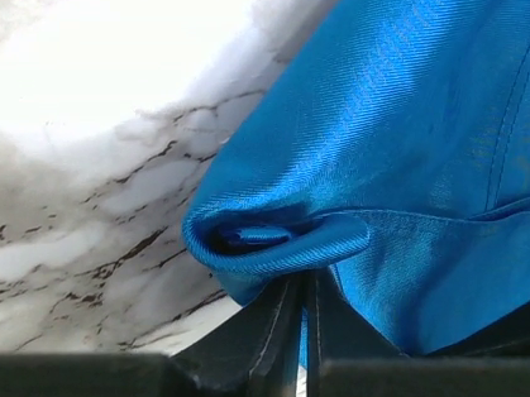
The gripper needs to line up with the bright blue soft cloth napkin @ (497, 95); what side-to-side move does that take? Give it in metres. Roughly 0.068 metres to the right.
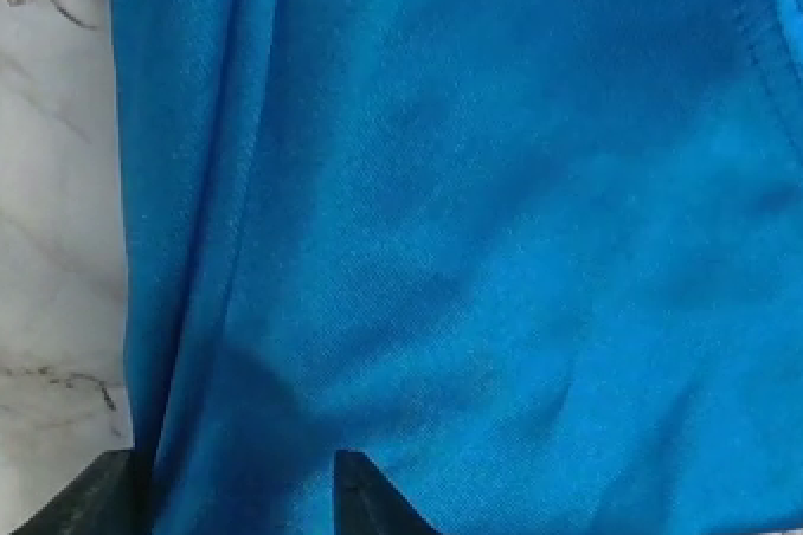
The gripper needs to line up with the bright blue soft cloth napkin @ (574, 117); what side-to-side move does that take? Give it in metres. Roughly 0.058 metres to the right.
